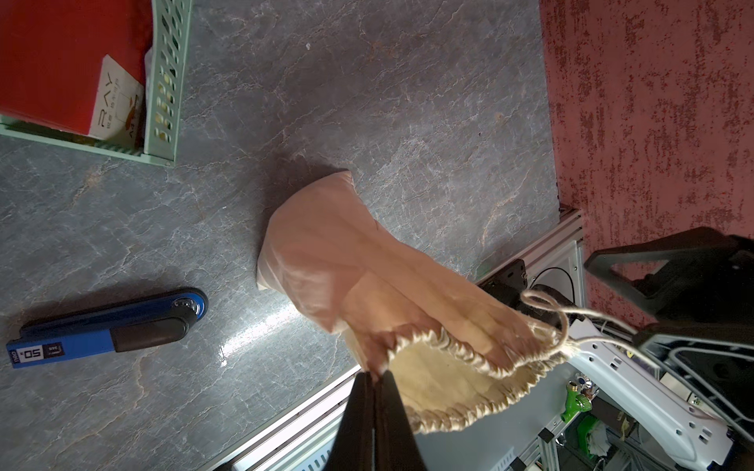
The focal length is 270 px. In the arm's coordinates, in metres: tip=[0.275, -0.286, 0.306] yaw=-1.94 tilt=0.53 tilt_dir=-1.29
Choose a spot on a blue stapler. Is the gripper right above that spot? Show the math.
Blue stapler: pixel (153, 321)
Spot straight below the gripper: (282, 240)
Error right in the picture ≈ -0.131 m
Error up in the picture ≈ -0.056 m
Picture right, in the arm's axes = (cos(yaw), sin(yaw)) = (cos(-1.94), sin(-1.94)) = (-0.361, -0.933)
Picture up, in the arm's axes = (-sin(yaw), cos(yaw)) = (0.933, -0.361)
Move = error right · picture right + error up · picture up = -0.131 · (-0.361, -0.933) + (-0.056) · (0.933, -0.361) = (-0.005, 0.142) m
New position = tip + move = (0.275, -0.286) + (-0.005, 0.142) = (0.270, -0.144) m
Length of the move = √((-0.005)² + 0.142²) = 0.142 m
Lined up (within 0.02 m)? 0.142 ≥ 0.02, so no
